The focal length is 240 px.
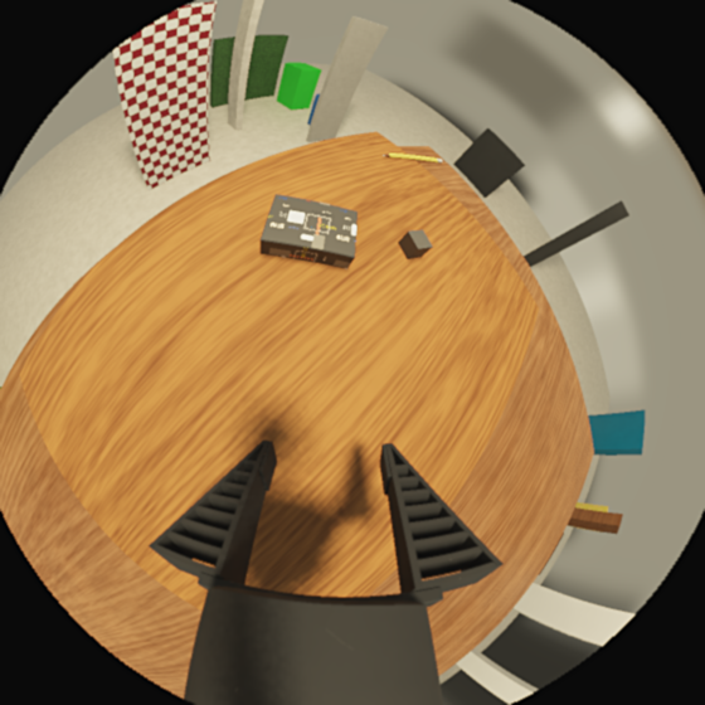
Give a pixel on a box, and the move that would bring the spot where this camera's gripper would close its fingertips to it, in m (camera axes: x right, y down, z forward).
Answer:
(310,232), offset (-0.019, -0.154, 0.046)

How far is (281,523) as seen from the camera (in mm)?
144

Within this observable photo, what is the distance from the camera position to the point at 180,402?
0.138 m

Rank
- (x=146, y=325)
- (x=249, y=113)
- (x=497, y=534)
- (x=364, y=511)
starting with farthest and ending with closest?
1. (x=249, y=113)
2. (x=497, y=534)
3. (x=364, y=511)
4. (x=146, y=325)

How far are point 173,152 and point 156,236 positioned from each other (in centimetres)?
159.3

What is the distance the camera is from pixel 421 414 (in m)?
0.200

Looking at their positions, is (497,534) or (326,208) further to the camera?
(497,534)

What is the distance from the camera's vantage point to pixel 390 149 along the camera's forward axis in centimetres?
27.4

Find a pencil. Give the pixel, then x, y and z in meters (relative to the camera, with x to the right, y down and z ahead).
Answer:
[411, 157], at (0.091, -0.301, 0.278)

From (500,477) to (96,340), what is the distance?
43.5cm

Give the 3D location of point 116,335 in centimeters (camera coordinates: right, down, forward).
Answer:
(-18.8, -1.4, 12.4)

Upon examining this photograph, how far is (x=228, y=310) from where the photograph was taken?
16.2cm

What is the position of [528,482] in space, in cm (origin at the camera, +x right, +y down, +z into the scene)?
(25.2, 18.7, 24.2)

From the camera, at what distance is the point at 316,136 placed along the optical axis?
1.359 m

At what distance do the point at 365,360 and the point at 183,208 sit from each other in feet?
0.743

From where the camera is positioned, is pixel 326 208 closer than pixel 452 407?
Yes

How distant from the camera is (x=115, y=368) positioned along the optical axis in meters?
0.120

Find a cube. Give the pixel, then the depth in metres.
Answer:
(414, 244), 0.210 metres

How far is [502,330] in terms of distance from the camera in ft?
0.866

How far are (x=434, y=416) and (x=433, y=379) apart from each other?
0.034m
